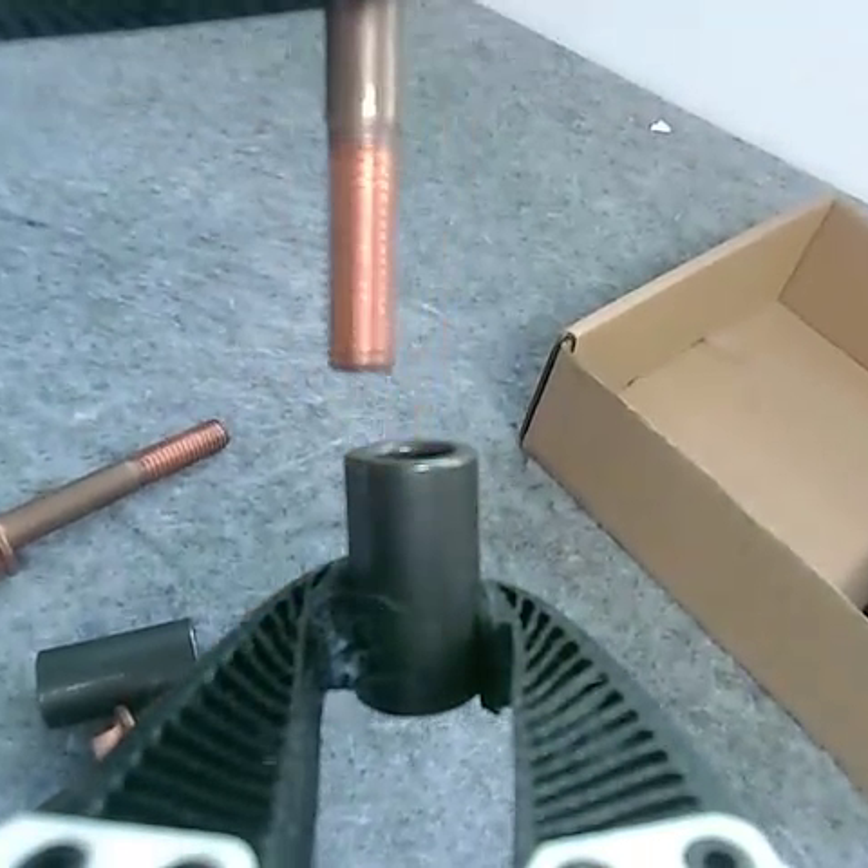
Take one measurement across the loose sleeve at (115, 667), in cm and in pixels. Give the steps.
Physical size ≈ 1.7 cm
Edge pixels: (108, 635), (124, 705)
Size in the image = √((124 - 108)² + (705 - 635)²) = 72 px
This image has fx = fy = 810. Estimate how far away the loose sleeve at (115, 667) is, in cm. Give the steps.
Depth = focal length · physical size / size in the image = 810 · 1.7 / 72 = 19.1 cm
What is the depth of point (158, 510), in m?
0.226
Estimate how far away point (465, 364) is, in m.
0.287
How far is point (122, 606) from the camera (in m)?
0.208
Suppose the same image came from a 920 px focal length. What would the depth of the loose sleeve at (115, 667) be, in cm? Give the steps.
Depth = focal length · physical size / size in the image = 920 · 1.7 / 72 = 21.7 cm
